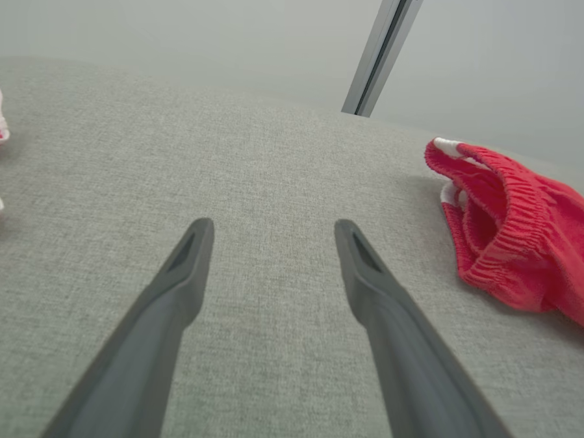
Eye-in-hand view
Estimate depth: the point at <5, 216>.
15.6 cm.
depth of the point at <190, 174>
20.9 cm.
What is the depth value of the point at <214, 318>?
14.4 cm.
